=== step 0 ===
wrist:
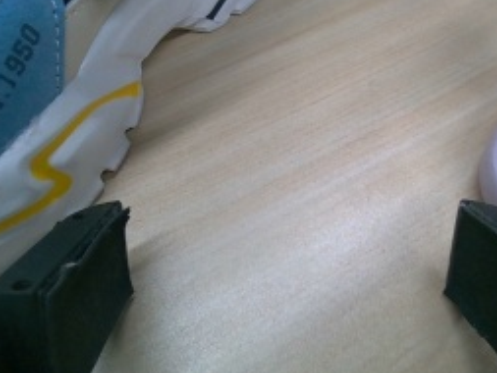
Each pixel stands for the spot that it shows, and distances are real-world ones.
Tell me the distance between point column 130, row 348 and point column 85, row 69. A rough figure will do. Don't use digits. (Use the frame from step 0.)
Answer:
Sixty-six millimetres.
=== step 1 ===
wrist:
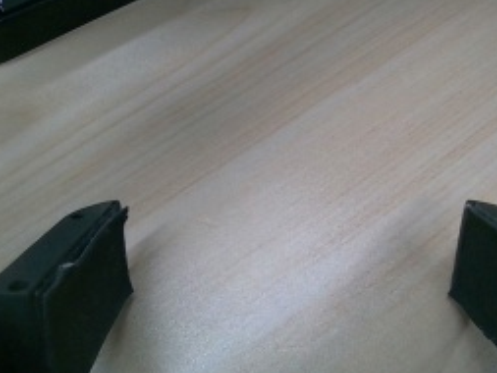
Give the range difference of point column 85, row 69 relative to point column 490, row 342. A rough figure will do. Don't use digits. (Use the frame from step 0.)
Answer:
Twenty-three millimetres.
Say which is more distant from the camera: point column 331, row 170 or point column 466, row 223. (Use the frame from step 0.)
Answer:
Point column 331, row 170.
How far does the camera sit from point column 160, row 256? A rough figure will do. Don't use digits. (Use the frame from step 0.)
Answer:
One hundred nine millimetres.
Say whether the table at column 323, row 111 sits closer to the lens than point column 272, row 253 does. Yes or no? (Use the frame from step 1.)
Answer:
No.
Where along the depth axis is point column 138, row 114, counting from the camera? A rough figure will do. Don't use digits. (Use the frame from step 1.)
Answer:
One hundred twenty-nine millimetres.
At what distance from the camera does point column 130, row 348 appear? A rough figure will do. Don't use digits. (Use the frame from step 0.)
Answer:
Ninety-eight millimetres.
